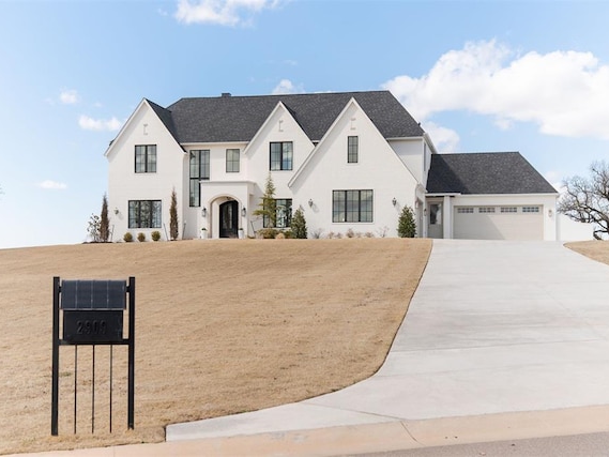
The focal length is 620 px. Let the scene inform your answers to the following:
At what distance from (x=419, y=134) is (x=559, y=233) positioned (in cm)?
1089

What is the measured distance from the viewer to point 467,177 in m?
39.4

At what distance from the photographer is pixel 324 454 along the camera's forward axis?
608cm

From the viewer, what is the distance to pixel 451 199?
38229 millimetres

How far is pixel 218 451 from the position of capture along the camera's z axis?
6203 millimetres

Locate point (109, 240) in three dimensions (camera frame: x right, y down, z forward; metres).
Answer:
(-11.92, 0.72, 37.95)

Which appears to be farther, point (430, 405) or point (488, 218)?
point (488, 218)

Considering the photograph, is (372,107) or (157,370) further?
(372,107)

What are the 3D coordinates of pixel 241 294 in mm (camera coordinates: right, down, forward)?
(-1789, 1881, 17516)

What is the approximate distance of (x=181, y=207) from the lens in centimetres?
3791

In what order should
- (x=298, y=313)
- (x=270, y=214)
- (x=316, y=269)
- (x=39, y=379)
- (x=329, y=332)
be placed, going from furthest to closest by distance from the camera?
(x=270, y=214) → (x=316, y=269) → (x=298, y=313) → (x=329, y=332) → (x=39, y=379)

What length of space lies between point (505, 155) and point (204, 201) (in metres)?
20.1

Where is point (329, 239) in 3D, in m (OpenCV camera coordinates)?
(1.31, 0.57, 32.76)

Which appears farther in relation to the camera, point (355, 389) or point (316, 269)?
point (316, 269)

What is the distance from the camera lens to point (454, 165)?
133 ft

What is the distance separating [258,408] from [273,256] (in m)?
18.8

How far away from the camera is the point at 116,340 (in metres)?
6.71

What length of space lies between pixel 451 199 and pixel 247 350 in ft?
96.5

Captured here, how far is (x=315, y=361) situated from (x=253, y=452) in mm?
3906

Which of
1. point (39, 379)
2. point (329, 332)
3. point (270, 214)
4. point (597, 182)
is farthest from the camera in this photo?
point (597, 182)

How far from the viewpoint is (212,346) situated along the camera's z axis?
446 inches

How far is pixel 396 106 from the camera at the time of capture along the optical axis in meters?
39.1

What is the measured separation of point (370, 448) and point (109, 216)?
3491 centimetres
